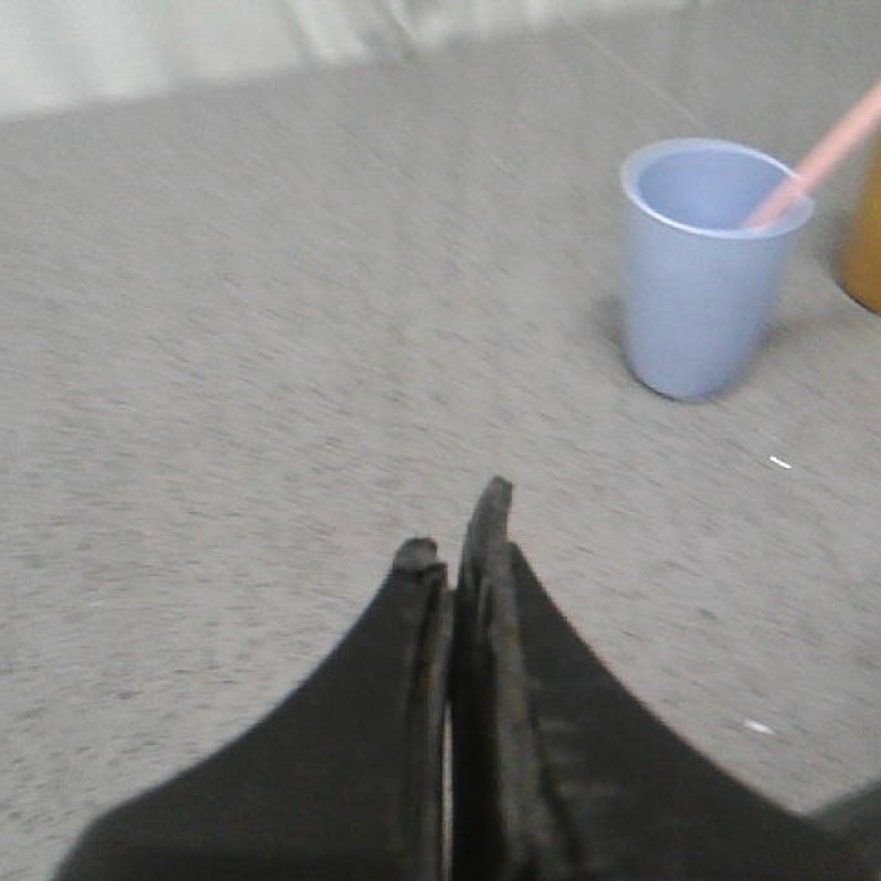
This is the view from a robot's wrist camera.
How wide do my fingers need to spread to hold the blue cup @ (702, 274) (cm)? Return JSON.
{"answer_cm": 6.7}
How long is the blue cup @ (702, 274) physically (cm)? Return JSON.
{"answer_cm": 11.7}
